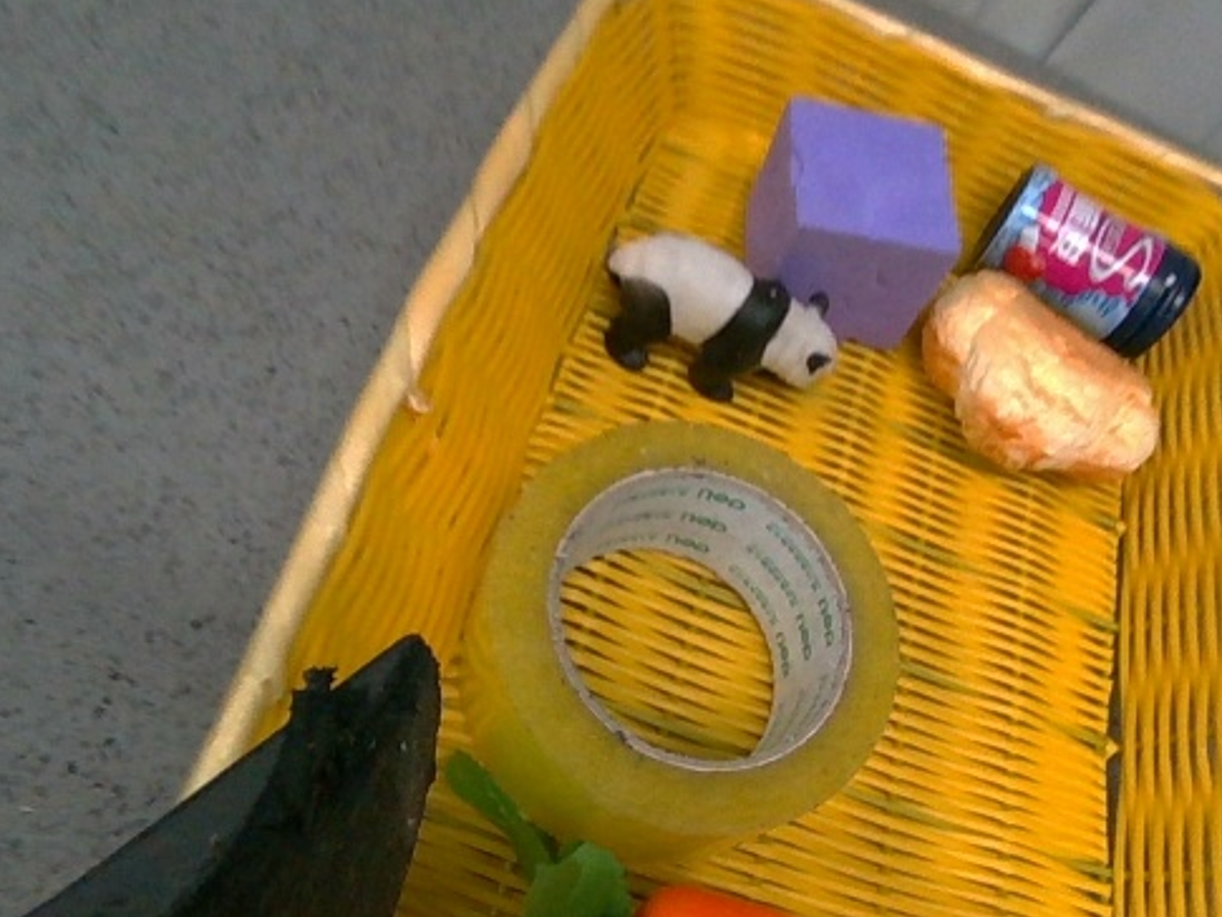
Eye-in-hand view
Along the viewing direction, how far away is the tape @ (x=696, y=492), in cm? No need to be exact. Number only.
28
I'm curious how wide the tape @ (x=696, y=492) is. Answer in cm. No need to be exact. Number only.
11
